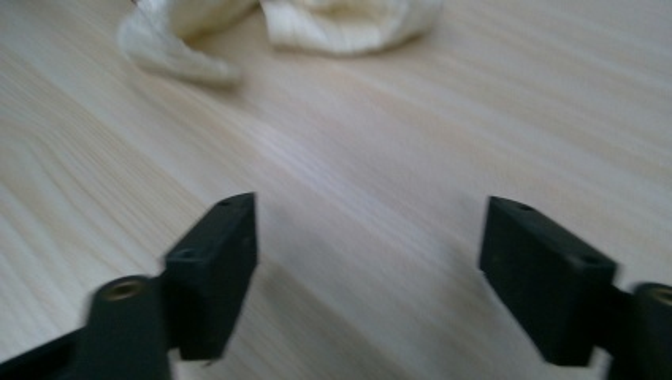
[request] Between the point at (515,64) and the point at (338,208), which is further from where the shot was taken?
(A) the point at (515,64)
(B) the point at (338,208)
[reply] (A)
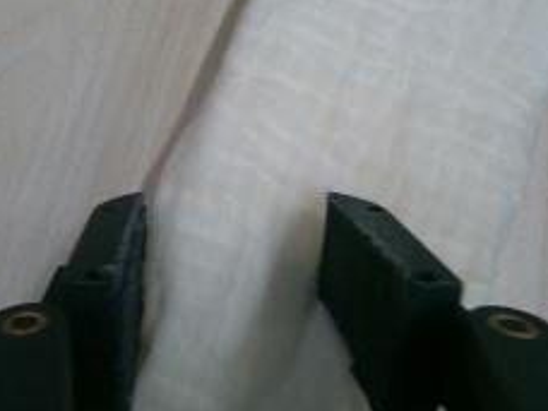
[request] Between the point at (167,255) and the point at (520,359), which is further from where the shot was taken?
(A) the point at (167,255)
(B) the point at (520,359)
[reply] (A)
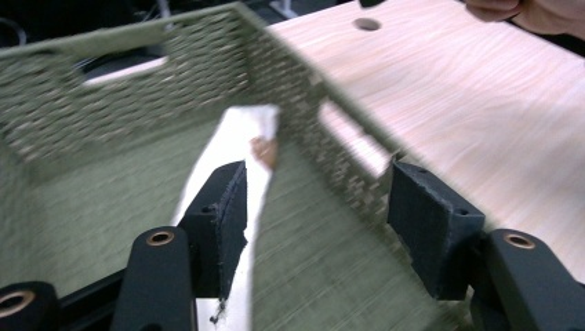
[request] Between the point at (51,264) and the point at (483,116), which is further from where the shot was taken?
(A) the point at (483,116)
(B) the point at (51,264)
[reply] (A)
